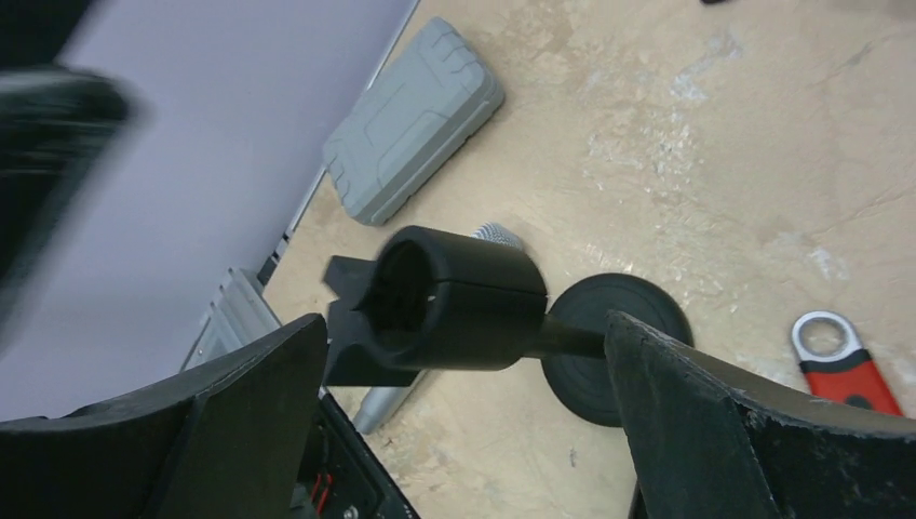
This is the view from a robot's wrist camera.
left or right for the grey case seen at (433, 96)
left
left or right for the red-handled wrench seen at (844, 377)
right
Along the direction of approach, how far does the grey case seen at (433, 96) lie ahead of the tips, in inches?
approx. 13.1 in
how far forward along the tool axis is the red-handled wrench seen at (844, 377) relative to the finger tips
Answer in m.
approx. 0.048 m
